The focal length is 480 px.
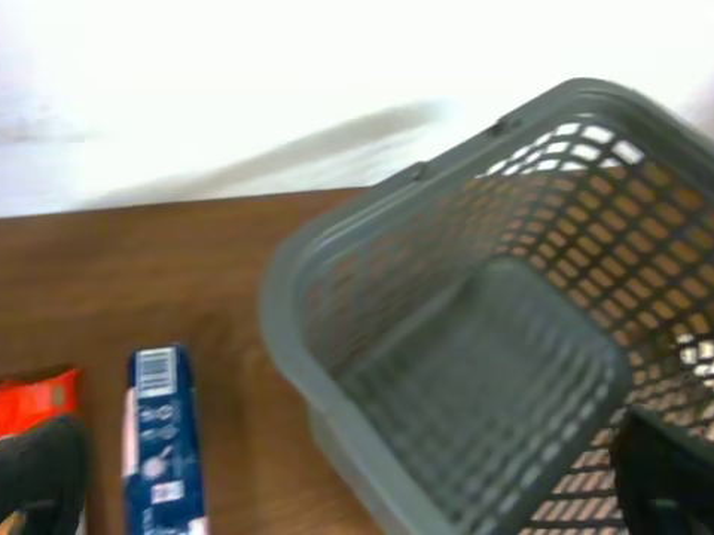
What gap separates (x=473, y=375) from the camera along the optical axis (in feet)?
1.786

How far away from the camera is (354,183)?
70.5 cm

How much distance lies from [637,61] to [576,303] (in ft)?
1.103

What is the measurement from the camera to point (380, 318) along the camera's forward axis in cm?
50.2

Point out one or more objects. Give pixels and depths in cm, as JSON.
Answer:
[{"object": "blue box", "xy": [164, 446], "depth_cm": 41.9}]

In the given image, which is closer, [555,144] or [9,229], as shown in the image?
[555,144]

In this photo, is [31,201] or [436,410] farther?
[31,201]

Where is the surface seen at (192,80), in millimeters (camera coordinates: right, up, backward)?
(-170, 193, -504)

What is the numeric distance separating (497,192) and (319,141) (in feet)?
0.790

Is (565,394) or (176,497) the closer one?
(176,497)

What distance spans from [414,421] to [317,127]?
36.3cm

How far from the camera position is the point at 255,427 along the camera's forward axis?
50.4 centimetres

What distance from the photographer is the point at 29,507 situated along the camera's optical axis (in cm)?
8.2

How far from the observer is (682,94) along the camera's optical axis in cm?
70.9

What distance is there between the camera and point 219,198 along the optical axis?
0.662 metres

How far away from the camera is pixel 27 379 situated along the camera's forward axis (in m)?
0.498

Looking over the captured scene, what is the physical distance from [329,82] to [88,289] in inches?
14.28

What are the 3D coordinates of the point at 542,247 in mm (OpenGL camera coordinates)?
(242, 26, -622)
